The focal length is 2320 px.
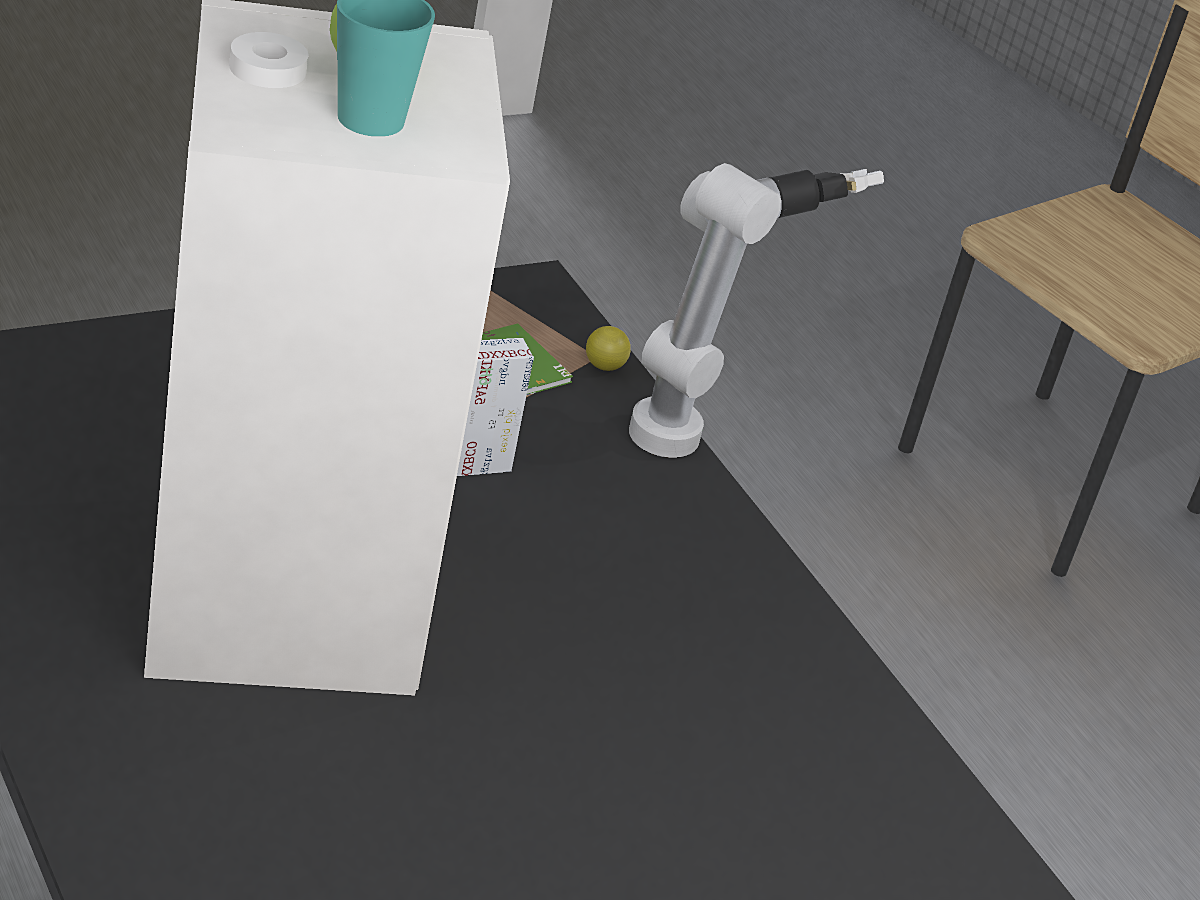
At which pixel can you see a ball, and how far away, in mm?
(608,348), 2907 mm

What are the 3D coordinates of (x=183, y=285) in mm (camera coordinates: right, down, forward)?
(-373, -147, 2077)

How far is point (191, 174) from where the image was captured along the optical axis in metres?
2.009

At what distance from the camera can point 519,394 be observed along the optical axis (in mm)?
2672

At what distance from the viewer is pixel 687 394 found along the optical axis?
9.056ft

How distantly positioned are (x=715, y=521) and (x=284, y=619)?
0.616 meters

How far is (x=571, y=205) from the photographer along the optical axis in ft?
15.282

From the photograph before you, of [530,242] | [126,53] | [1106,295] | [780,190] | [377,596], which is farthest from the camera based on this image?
[126,53]

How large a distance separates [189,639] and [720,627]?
603 mm

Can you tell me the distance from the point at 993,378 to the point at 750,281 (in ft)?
1.676

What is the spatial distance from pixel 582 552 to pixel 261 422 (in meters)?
0.575

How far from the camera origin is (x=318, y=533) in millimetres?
2267

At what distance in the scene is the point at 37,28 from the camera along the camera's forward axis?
15.881 ft

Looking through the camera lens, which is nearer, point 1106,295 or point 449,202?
point 449,202

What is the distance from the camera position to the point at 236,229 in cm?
204.7

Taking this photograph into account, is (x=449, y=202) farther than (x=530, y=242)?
No

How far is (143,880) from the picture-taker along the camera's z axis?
2.150m

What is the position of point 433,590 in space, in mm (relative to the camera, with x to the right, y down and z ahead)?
(-167, 141, 2326)
